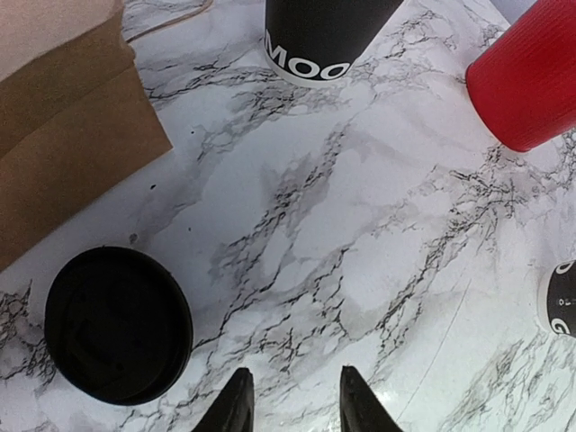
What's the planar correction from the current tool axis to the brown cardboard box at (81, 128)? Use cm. Left 10.0 cm / up 7.9 cm
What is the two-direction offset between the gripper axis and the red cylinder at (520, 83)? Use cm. Right 18.0 cm / up 11.3 cm
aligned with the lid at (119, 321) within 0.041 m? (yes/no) No
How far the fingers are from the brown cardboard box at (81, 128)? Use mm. 141 mm
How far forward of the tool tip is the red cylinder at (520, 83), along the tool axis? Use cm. 14.6 cm
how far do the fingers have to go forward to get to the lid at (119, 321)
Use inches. 1.4 in
